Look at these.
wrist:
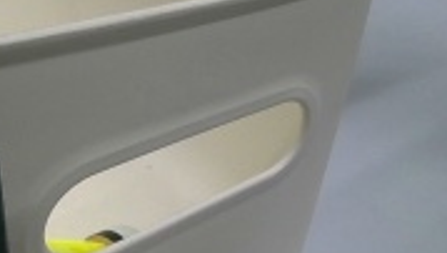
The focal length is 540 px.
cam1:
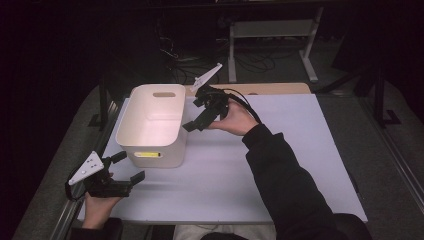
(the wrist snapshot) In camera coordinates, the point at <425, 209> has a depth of 301 mm.
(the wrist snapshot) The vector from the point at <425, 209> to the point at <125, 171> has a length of 168 mm.
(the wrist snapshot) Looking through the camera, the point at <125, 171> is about 301 mm away.
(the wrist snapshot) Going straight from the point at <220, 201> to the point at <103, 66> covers 62 mm.
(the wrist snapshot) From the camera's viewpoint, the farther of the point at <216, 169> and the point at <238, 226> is the point at <216, 169>.
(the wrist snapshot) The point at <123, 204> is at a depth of 278 mm.
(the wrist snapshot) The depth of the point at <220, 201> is 160 mm.
